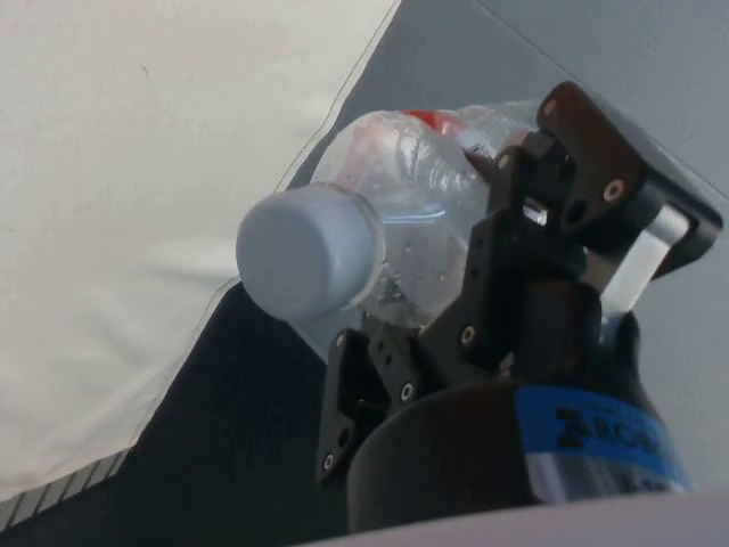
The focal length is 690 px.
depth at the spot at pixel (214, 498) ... 1181 millimetres
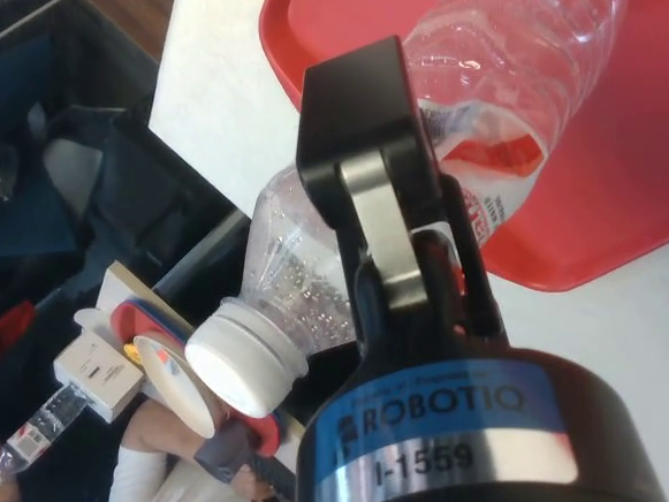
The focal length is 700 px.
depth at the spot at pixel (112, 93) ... 2216 millimetres
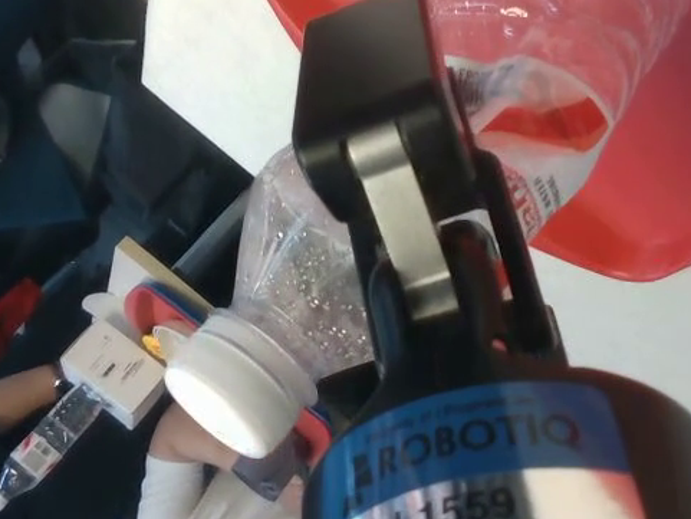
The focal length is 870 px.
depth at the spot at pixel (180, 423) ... 1672 millimetres
